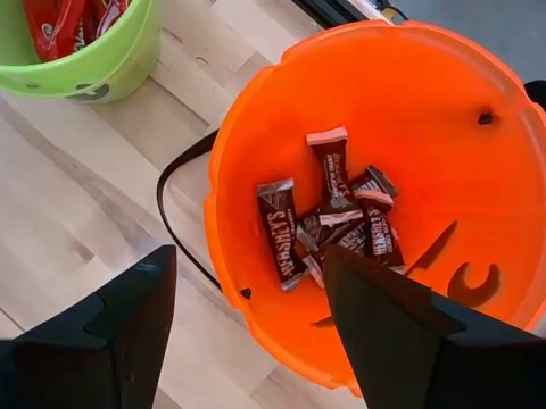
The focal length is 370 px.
Can you tell me how I should move the hand, sideways, vertically and forward or back, to get to the orange bucket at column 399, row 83? Answer: Shift 0.092 meters to the right, 0.045 meters up and 0.133 meters forward.
How far left or right should I steer the arm to line up with the dark brown candy bar at column 275, row 199? Answer: 0.029 meters to the right, roughly.
How far ahead, along the approach direction, is the dark brown candy bar at column 275, row 199 from the gripper fingers? Answer: The dark brown candy bar at column 275, row 199: 0.181 meters.
